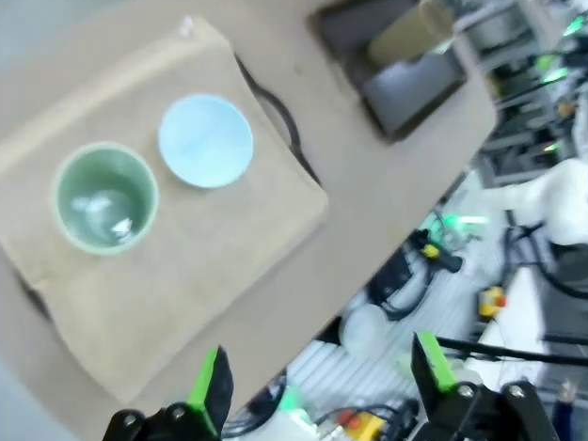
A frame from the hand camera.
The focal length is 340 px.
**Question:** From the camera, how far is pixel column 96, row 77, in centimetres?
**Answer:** approx. 36.2 cm

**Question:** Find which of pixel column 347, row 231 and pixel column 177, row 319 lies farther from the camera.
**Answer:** pixel column 347, row 231

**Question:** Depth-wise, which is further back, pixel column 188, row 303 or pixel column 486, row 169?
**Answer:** pixel column 486, row 169

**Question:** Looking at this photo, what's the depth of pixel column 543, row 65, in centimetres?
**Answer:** approx. 178.8 cm

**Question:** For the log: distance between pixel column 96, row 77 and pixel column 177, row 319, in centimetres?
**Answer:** approx. 33.0 cm

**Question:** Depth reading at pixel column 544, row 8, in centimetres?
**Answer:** approx. 158.7 cm

